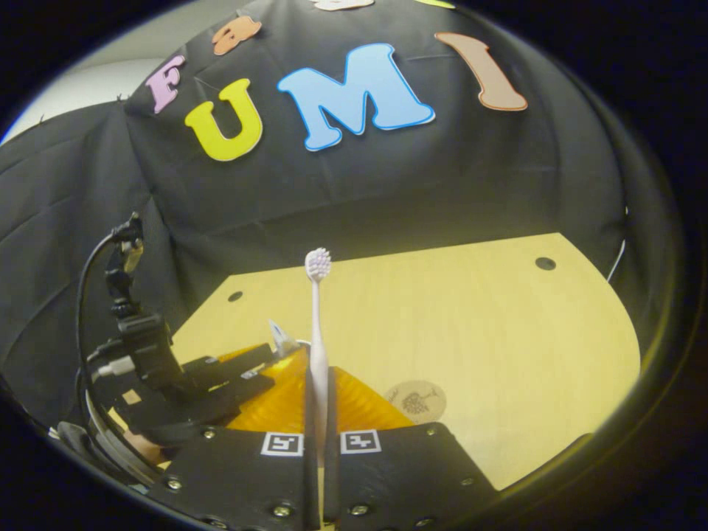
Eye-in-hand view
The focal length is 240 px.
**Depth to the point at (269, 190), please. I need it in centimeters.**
around 67.6 centimetres

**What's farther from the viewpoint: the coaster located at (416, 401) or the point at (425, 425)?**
the coaster located at (416, 401)

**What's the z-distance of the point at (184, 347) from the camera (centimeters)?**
around 48.8 centimetres

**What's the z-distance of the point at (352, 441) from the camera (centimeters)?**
around 6.3 centimetres

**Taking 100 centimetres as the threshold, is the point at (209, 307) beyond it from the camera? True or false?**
false

